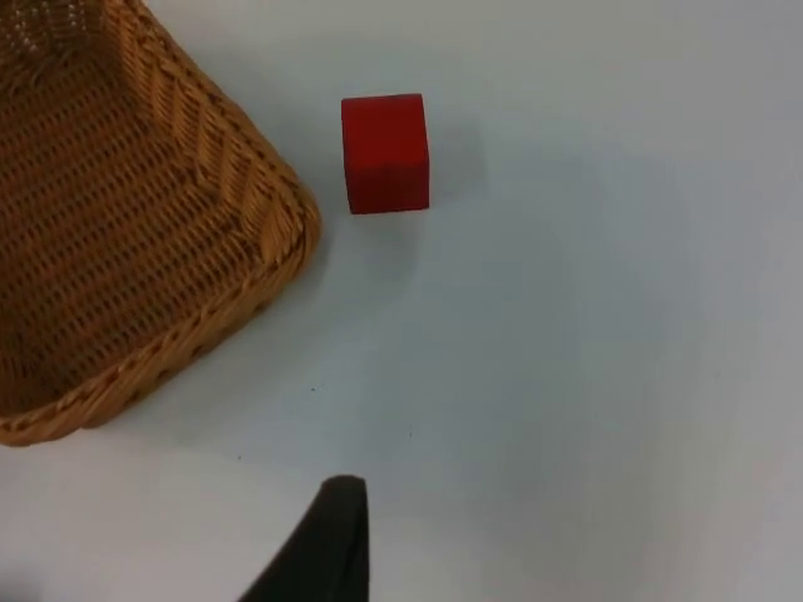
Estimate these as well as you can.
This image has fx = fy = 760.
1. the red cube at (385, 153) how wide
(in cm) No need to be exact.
5 cm
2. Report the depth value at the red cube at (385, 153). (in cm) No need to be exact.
43 cm
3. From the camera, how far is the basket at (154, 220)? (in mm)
459 mm
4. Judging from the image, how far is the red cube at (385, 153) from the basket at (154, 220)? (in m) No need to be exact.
0.15 m
